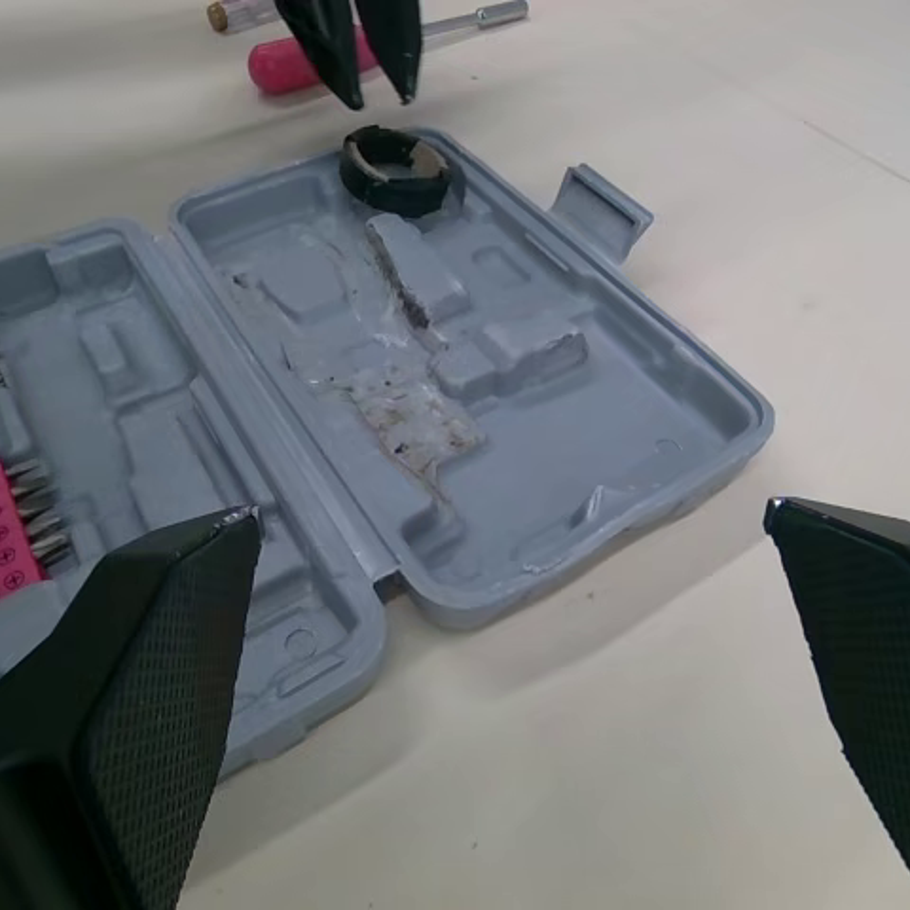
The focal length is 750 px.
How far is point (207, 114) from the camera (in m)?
0.369
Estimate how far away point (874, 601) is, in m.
0.077
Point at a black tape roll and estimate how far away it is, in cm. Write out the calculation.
Position in the image: (397, 192)
Edge pixels: (341, 156), (450, 188)
Span in pixels = sqrt((450 - 341)^2 + (188 - 156)^2) = 114 px
Actual span: about 4.4 cm
Depth = focal length * actual span / span in pixels = 750 * 4.4 / 114 = 28.9 cm
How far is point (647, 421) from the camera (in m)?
0.245
